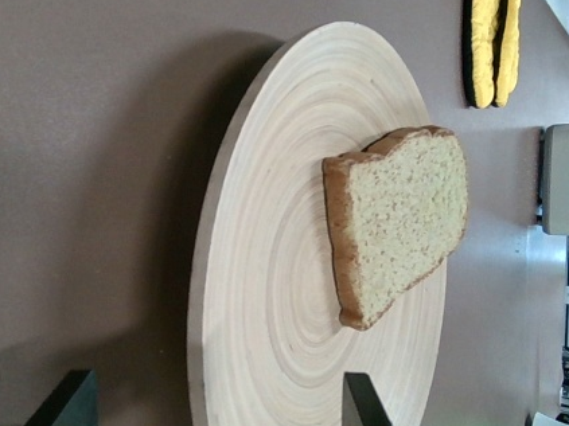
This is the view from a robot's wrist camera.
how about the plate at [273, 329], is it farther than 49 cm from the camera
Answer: No.
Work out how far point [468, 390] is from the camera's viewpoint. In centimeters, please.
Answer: Depth: 73.4 cm.
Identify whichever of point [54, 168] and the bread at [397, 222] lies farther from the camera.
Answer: The bread at [397, 222].
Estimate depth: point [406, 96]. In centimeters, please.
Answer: Roughly 37.3 cm.
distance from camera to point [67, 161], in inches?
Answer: 7.6 in.
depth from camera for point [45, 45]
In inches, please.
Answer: Maybe 7.2 in.
